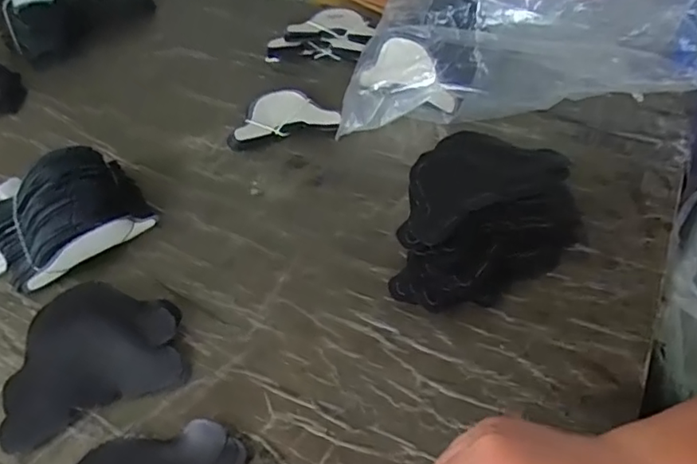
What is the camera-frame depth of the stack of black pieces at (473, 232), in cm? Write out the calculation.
Edge pixels: (398, 227), (579, 227)
True size across the line of sight ~ 16.4 cm
Size in the image = 579 - 398 = 181 px
Focal length ~ 570 px
Depth = focal length * true size / size in the image = 570 * 16.4 / 181 = 51.6 cm
